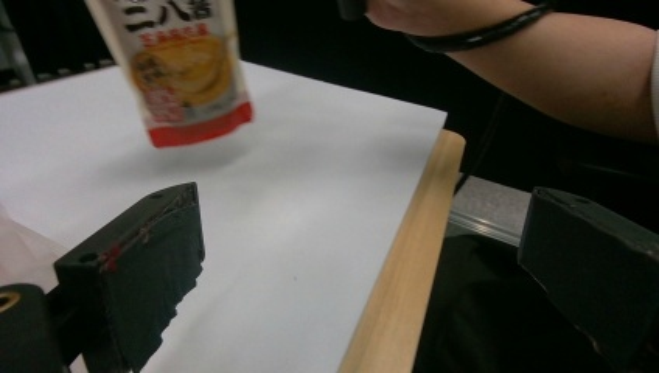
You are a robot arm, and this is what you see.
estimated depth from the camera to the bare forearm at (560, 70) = 30.1 centimeters
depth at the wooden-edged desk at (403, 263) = 29.0 centimeters
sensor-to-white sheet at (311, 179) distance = 34.2 centimeters
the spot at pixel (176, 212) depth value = 8.1 centimeters
